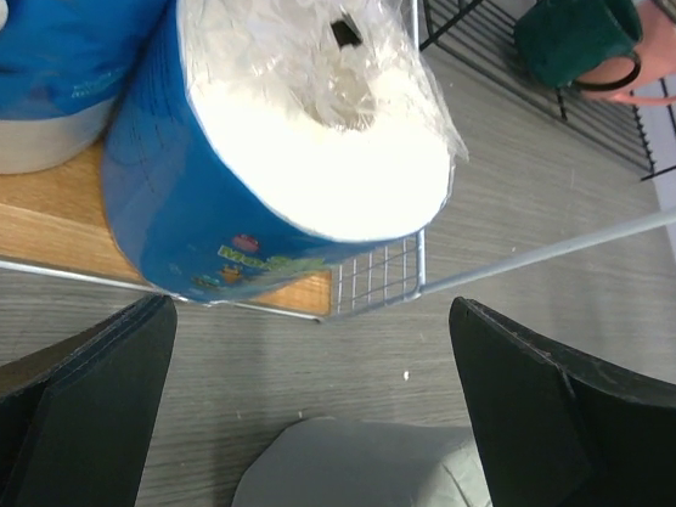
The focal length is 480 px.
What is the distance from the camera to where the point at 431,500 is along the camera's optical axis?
0.142m

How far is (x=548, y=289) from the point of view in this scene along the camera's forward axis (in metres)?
0.424

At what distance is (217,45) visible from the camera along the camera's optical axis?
13.0 cm

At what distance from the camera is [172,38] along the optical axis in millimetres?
128

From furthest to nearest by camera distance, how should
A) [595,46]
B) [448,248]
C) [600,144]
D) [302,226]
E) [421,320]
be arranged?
[600,144], [595,46], [448,248], [421,320], [302,226]

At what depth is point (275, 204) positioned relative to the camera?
0.435 feet

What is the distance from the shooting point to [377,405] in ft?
0.905

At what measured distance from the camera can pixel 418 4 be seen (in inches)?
16.60

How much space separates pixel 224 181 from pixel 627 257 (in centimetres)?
55.2

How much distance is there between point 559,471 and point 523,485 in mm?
18

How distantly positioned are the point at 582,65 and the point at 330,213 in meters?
0.433

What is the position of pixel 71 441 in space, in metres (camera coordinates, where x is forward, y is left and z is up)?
(0.086, 0.049, -0.035)

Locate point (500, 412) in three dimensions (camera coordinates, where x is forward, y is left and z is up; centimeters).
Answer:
(11.3, -3.8, -3.8)

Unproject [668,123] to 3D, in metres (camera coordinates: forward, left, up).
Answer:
(0.684, -0.468, 0.184)

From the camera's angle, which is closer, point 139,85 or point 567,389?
point 567,389

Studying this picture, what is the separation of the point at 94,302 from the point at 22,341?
30 millimetres

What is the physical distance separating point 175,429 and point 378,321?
13.6 centimetres

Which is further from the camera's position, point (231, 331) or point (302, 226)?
point (231, 331)

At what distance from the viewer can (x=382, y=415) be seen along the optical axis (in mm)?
276

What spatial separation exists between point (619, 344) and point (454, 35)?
339 millimetres

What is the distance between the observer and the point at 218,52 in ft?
0.427

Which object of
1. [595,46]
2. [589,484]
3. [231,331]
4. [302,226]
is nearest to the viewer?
[589,484]

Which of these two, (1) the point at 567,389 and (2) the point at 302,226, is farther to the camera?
(2) the point at 302,226
